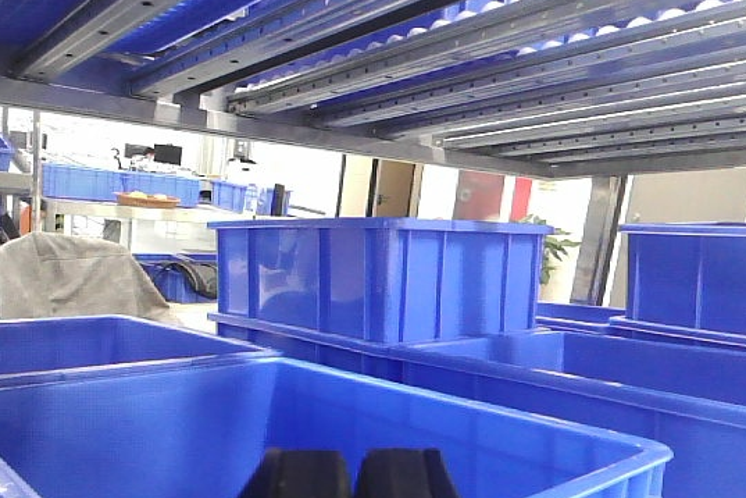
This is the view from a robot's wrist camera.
Input: Grasp planning: width of the blue crate @ (379,280), in millimetres? A rough figure will do. Answer in JSON.
Output: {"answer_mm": 147}
Input: How far away from the viewer does the blue crate @ (379,280) sit, in millimetres? A rough figure will do. Answer in JSON.
Output: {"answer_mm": 819}
Input: how long is the blue crate @ (379,280) actually, not in the image
Measure in millimetres. A rough figure will do. Answer in JSON.
Output: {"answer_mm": 482}
